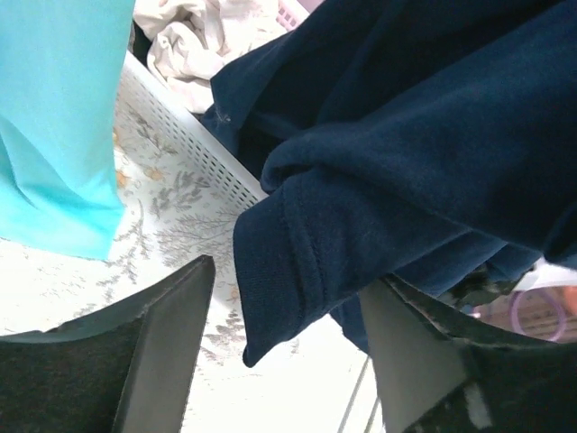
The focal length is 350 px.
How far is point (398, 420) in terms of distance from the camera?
0.097 m

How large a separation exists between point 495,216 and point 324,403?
32.0 cm

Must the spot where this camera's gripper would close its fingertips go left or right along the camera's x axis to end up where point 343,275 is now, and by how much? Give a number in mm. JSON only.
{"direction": "right", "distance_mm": 21}

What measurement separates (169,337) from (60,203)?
265 millimetres

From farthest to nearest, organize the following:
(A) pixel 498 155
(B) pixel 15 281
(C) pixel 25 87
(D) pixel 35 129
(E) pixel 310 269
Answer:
(B) pixel 15 281 > (D) pixel 35 129 > (C) pixel 25 87 > (E) pixel 310 269 > (A) pixel 498 155

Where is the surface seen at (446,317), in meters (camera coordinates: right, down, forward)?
(0.038, 0.024, 0.086)

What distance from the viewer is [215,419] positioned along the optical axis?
0.998 feet

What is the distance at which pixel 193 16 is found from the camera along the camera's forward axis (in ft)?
1.183

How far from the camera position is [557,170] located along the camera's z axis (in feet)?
0.299

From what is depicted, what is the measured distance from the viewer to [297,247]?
0.385 ft

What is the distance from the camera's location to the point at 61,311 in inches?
11.20

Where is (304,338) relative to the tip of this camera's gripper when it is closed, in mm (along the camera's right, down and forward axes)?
(18, 107, 226)

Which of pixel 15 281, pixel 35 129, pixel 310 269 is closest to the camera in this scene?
pixel 310 269

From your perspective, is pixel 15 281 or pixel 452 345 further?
pixel 15 281

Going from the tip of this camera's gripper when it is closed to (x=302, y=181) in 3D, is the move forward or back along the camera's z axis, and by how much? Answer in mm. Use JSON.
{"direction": "back", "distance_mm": 30}

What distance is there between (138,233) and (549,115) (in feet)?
1.091

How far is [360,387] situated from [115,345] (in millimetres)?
368

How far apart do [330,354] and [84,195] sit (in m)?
0.288

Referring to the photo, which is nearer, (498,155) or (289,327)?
(498,155)

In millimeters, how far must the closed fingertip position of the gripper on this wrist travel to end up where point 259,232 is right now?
31

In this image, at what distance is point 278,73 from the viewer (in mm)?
178

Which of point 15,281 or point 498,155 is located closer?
point 498,155

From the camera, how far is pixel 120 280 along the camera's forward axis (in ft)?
1.033

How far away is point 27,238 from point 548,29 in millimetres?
358

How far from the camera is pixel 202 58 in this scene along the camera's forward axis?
1.206 ft

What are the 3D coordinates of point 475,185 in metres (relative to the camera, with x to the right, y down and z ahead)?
(0.051, -0.010, 0.097)

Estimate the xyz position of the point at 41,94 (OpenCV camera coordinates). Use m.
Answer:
(-0.145, -0.074, 0.202)
